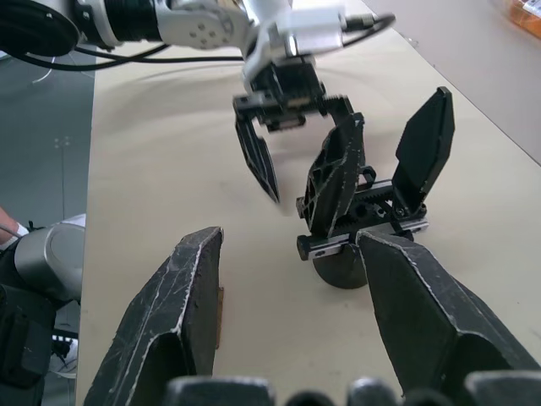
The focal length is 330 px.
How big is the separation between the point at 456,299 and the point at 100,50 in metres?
0.451

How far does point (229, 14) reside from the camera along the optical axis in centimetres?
28.1

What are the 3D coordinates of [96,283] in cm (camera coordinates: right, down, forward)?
(-11.9, 5.6, 22.8)

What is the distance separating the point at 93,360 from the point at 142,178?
14.8 cm

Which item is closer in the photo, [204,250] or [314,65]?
[204,250]

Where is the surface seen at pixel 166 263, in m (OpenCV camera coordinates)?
(-0.023, 0.013, 0.073)

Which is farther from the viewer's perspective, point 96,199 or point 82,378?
point 96,199

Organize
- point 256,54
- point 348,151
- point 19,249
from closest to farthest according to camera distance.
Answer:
point 348,151 → point 256,54 → point 19,249

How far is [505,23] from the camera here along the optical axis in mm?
467

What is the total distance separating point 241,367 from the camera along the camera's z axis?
194 millimetres

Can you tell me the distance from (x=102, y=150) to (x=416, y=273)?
314mm

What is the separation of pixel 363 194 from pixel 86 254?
0.657 feet

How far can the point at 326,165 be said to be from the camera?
15.9 centimetres

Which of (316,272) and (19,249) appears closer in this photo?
(316,272)

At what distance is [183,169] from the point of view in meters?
0.293

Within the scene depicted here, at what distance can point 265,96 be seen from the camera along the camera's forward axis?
254 mm

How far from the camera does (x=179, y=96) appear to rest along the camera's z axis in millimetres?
360

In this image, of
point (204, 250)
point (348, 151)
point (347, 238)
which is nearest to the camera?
point (204, 250)

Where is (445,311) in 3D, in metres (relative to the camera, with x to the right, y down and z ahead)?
(0.033, 0.020, 0.061)

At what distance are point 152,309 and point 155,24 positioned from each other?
0.303 meters

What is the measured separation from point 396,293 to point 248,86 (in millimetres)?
242

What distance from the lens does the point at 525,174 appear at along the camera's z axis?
0.287 m

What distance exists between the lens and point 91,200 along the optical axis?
27.7cm
